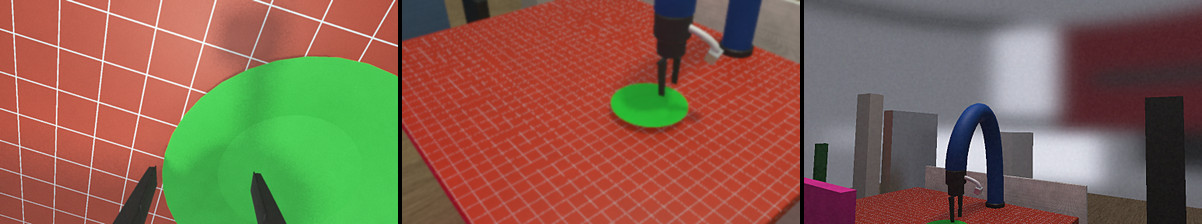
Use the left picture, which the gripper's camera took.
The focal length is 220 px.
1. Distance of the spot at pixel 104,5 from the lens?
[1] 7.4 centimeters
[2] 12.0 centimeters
2
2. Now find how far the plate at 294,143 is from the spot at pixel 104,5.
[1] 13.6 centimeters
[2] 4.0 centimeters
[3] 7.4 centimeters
1
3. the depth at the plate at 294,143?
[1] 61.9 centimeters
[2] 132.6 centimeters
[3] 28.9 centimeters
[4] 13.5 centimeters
4
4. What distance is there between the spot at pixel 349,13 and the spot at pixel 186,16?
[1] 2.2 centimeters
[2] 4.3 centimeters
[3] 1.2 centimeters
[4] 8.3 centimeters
4
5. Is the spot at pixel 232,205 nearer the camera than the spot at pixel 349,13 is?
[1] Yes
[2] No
2
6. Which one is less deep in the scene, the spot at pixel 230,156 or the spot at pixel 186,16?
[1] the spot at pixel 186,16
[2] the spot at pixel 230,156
1
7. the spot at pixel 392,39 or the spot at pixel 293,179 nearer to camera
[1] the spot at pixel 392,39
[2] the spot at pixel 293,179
1
